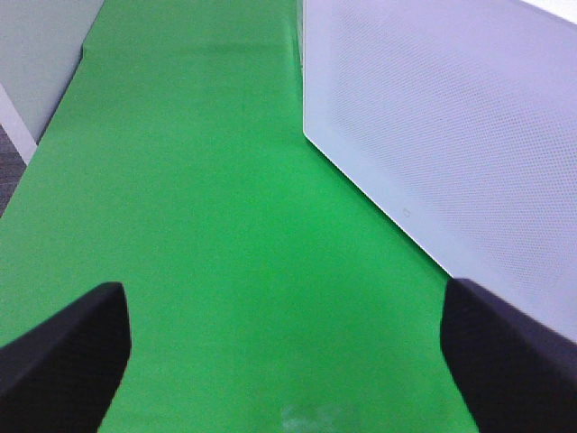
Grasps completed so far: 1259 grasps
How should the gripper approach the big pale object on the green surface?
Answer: Move in slowly and push gently against it, since it looks too big to fit between the fingers.
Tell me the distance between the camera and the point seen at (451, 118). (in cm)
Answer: 34.0 centimetres
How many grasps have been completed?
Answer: 1259 grasps
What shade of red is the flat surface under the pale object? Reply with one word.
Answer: Green
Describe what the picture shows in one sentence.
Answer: A large pale, box-like object with a finely textured surface sits on a bright green surface, with two dark gripper tips at the bottom of the view.
